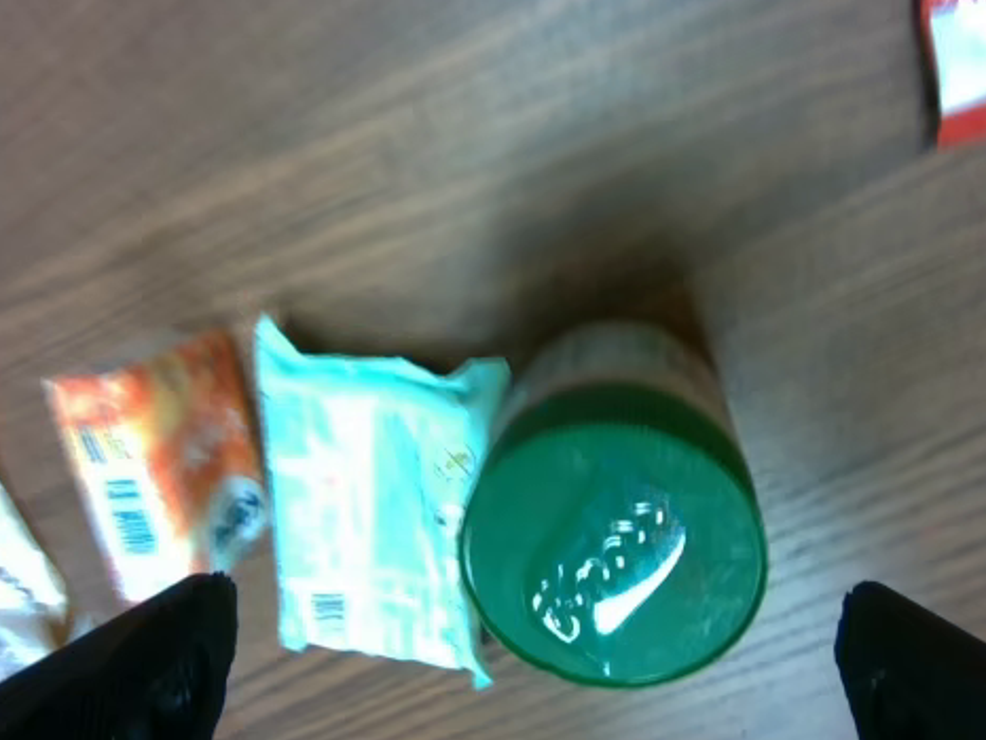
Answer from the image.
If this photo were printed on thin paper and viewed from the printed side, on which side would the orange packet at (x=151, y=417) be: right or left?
left
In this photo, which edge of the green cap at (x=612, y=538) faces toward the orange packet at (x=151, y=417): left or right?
left
